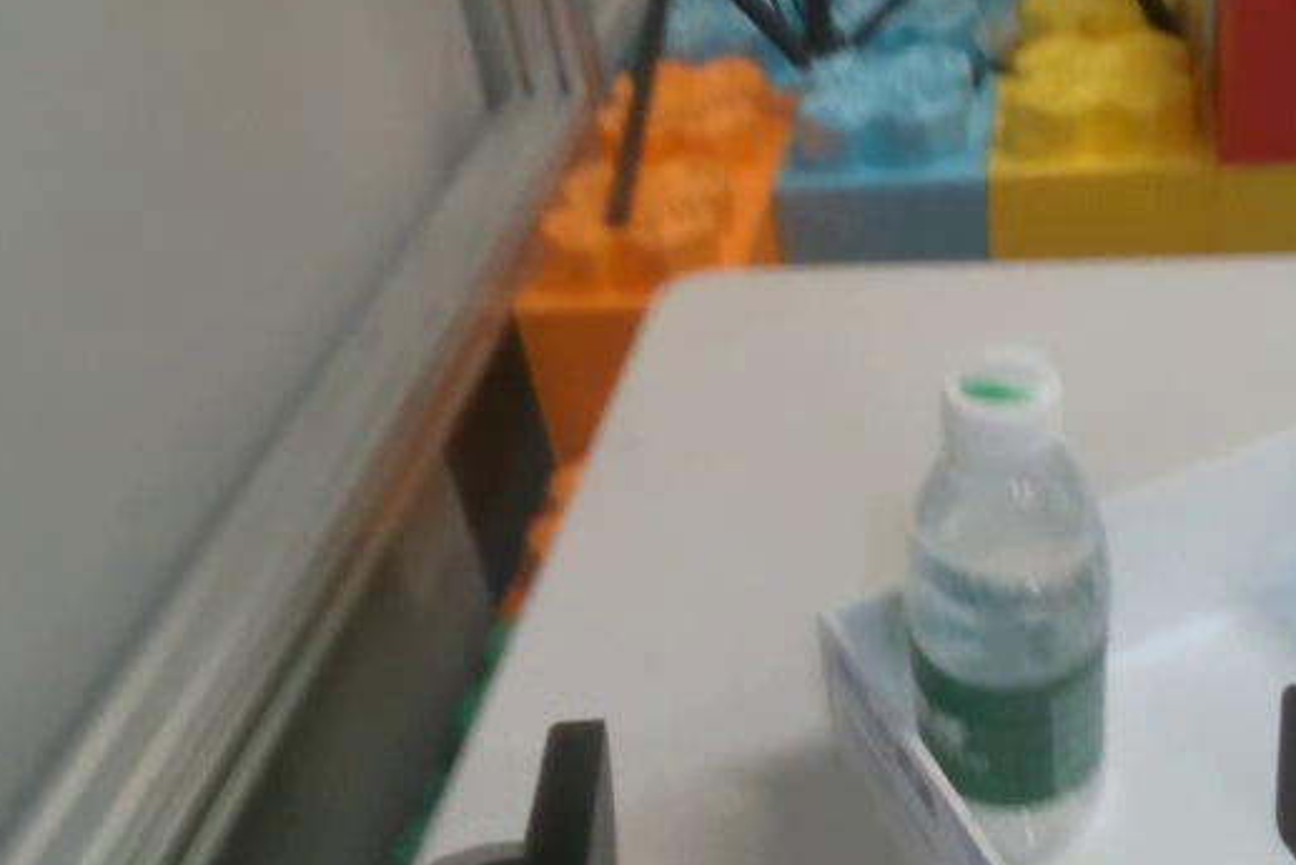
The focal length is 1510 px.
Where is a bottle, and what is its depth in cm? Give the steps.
Location: (1006, 602)
Endpoints: (906, 608), (1109, 608)
Size in the image = 1109 − 906 = 203 px
True size ≈ 5.7 cm
Depth = focal length × true size ÷ size in the image = 1510 × 5.7 ÷ 203 = 42.4 cm
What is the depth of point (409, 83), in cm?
99.0
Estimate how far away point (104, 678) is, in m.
0.70
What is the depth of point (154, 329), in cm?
73.4
